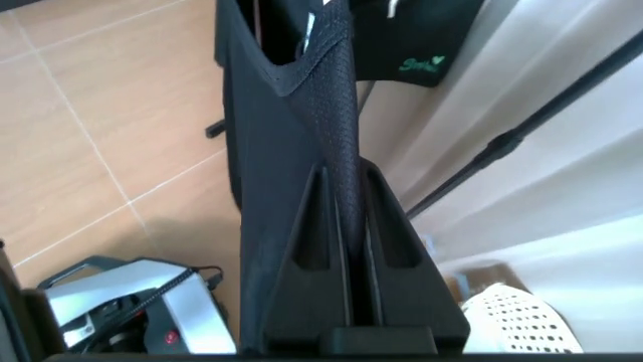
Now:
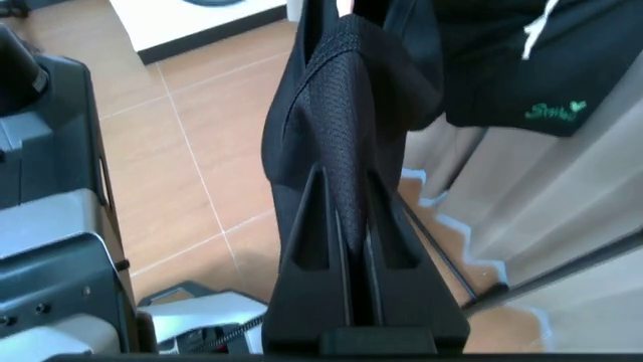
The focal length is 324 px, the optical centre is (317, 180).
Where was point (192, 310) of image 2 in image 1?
[103, 283]
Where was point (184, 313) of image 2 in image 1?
[94, 288]
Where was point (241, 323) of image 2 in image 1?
[157, 287]
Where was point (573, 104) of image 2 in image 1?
[435, 58]
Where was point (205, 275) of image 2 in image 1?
[113, 247]
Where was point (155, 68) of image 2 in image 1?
[8, 18]
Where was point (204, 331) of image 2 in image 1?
[119, 302]
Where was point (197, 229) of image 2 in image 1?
[97, 202]
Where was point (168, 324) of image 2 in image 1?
[77, 301]
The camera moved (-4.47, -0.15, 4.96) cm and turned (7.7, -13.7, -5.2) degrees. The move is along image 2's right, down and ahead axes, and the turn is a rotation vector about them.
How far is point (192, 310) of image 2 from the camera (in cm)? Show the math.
Same point in image 1: (103, 283)
Lens distortion: small
Without the rotation = (103, 283) rotated by (-7.7, 13.7, 5.2) degrees = (185, 302)
Shift in y = 302 − 310 = -8 px, too small to triangulate
Depth by eye ≈ 83.4 cm
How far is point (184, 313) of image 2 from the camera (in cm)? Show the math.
Same point in image 1: (94, 288)
Lens distortion: small
Without the rotation = (94, 288) rotated by (-7.7, 13.7, 5.2) degrees = (177, 306)
Shift in x = 177 − 184 = -7 px, too small to triangulate
Depth by eye ≈ 82.7 cm
